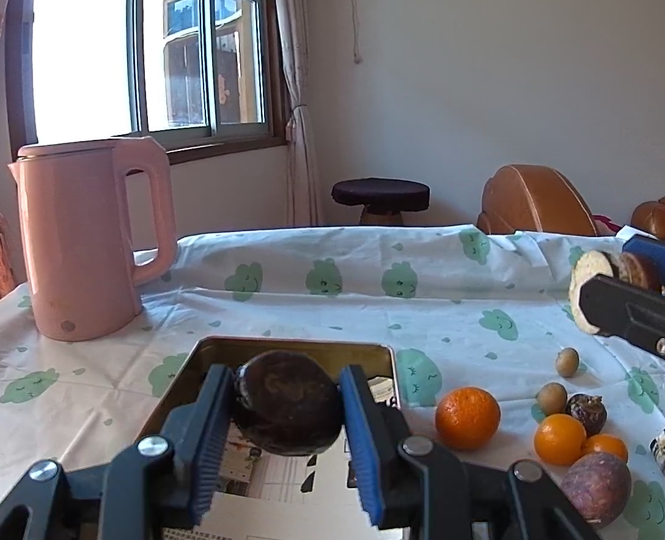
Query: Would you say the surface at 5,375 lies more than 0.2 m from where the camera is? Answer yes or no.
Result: yes
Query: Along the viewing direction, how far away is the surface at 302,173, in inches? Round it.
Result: The surface at 302,173 sits about 93 in away.
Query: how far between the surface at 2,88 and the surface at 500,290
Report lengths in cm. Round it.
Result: I get 123 cm.
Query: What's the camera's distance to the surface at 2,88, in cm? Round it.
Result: Roughly 62 cm.
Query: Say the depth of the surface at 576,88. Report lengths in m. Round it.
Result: Roughly 1.94 m from the viewpoint.
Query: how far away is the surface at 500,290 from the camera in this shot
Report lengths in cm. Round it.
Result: Roughly 44 cm from the viewpoint.
